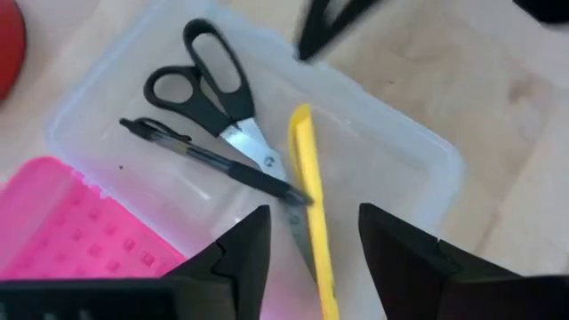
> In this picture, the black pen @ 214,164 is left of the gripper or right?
left
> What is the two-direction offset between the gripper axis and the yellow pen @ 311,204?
right: 4 millimeters, down: 26 millimeters
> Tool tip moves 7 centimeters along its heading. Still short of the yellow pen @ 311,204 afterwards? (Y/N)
N
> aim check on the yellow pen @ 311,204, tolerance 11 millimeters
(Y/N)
N
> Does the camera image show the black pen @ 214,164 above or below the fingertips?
above
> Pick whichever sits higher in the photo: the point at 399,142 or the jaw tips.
the point at 399,142
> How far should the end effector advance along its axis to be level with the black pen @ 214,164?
approx. 75 millimeters
